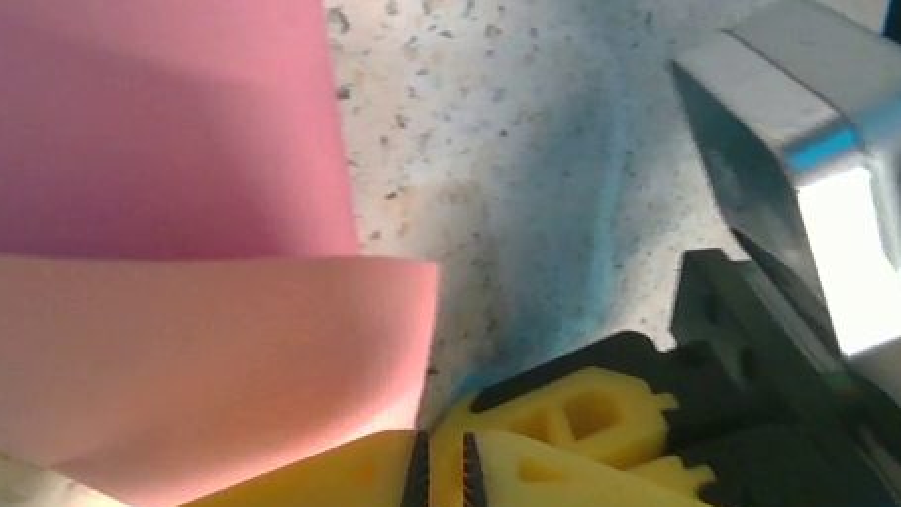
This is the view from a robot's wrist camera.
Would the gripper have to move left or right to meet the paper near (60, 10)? Left.
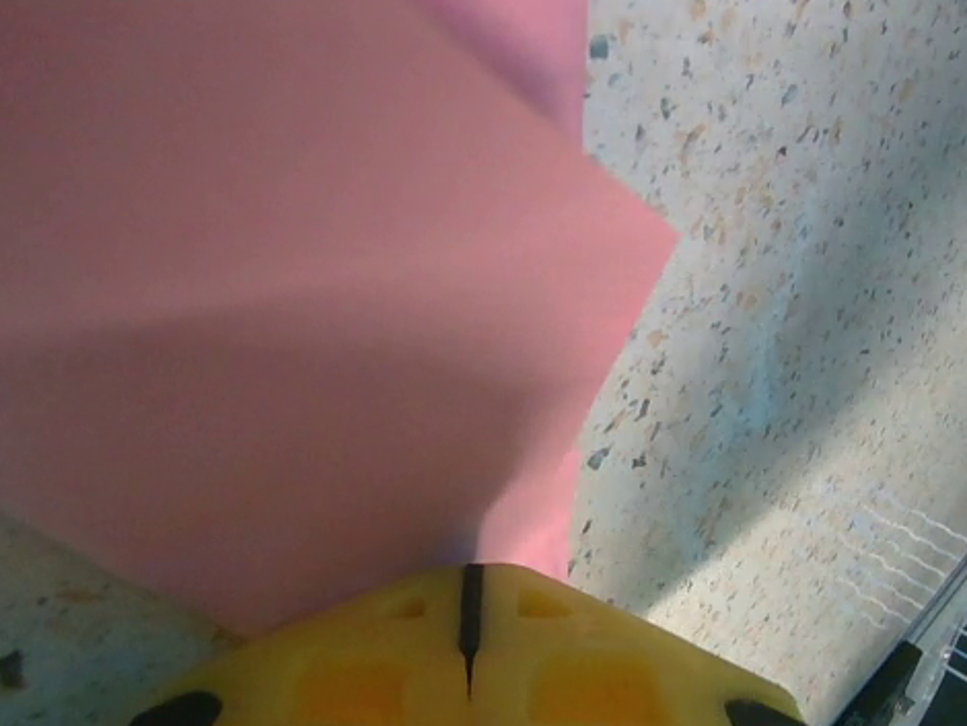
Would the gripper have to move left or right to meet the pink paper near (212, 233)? Left.
